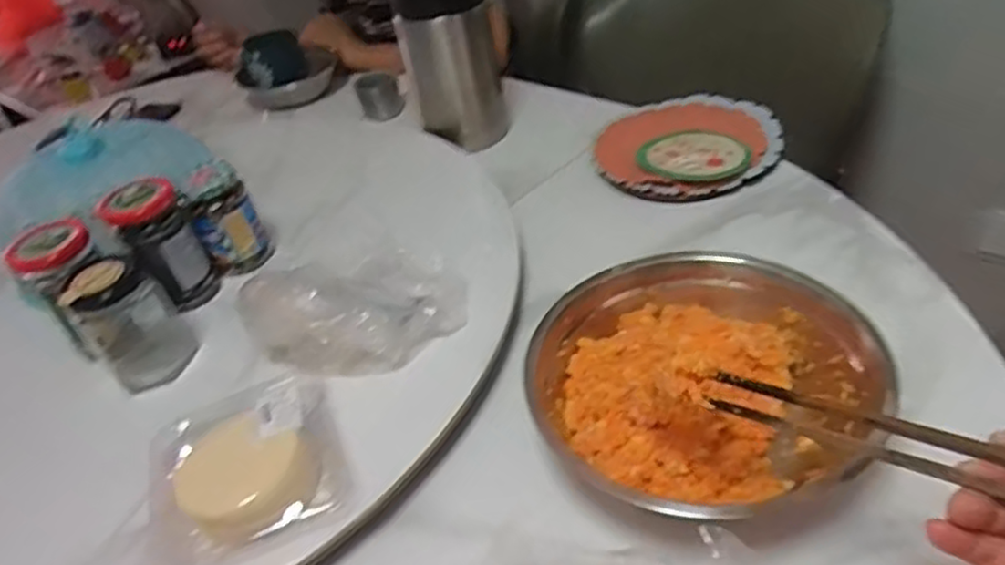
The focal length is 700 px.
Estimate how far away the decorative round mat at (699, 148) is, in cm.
79.8
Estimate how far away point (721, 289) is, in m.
0.461
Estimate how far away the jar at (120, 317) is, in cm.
59.8
